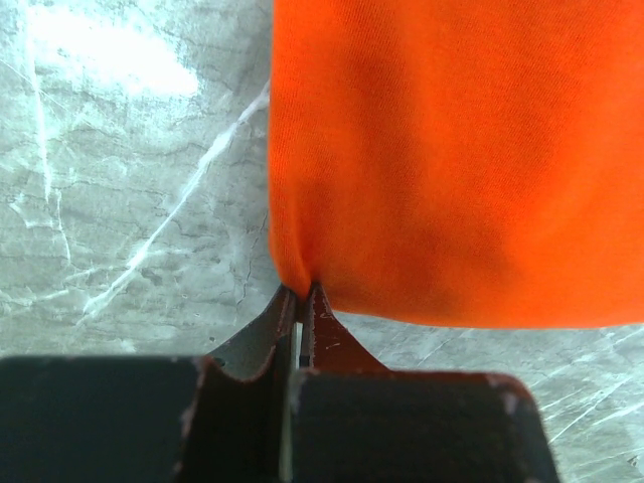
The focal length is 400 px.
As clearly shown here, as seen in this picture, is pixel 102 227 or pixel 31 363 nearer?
pixel 31 363

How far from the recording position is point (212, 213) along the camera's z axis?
12.9 cm

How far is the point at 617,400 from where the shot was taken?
0.234 m

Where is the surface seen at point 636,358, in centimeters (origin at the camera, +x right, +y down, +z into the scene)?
(16.9, 6.1, 20.8)

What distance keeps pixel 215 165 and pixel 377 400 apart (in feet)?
0.334

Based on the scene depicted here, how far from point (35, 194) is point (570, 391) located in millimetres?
270

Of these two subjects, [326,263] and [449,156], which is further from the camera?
[326,263]

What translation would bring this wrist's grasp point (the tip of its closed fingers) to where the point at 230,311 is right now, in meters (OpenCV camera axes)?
(-0.030, 0.009, 0.007)

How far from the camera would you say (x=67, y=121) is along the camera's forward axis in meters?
0.107

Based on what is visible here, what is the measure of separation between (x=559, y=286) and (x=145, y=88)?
0.159 metres

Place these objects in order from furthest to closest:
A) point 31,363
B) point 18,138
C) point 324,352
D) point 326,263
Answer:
point 326,263 > point 18,138 > point 324,352 > point 31,363

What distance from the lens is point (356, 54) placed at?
103mm

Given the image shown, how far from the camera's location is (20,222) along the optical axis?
124 mm

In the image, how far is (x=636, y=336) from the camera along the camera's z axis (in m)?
0.196

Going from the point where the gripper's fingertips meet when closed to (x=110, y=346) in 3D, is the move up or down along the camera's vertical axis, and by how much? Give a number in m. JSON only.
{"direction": "down", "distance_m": 0.025}

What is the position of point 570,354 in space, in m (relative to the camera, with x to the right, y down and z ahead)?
(0.128, 0.057, 0.199)

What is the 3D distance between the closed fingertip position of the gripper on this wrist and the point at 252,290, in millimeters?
20

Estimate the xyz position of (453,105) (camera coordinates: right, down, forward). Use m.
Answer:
(0.038, -0.040, 0.111)

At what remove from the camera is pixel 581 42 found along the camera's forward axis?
0.103 m

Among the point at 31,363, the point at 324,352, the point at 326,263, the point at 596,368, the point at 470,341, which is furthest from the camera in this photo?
the point at 596,368

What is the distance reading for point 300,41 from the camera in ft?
0.328

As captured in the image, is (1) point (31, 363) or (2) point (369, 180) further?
(2) point (369, 180)

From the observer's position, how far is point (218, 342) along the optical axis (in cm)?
16.6

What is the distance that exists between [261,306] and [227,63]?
0.294ft

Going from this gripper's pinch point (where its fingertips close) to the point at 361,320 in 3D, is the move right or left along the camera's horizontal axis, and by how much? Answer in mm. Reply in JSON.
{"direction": "right", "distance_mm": 23}

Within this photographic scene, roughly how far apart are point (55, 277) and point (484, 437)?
15.1 cm

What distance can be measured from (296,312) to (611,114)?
4.29 inches
